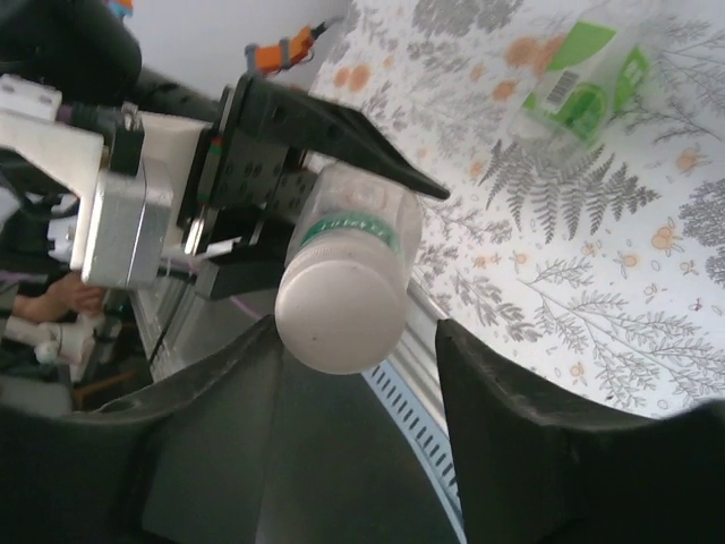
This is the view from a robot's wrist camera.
Prompt: What lateral offset separates the white cap from the gripper's fingertips?
Response: Left: 5 mm.

Prompt: How far would my fingertips travel in a straight line to get to the green label at x=364, y=221?
Response: 45 mm.

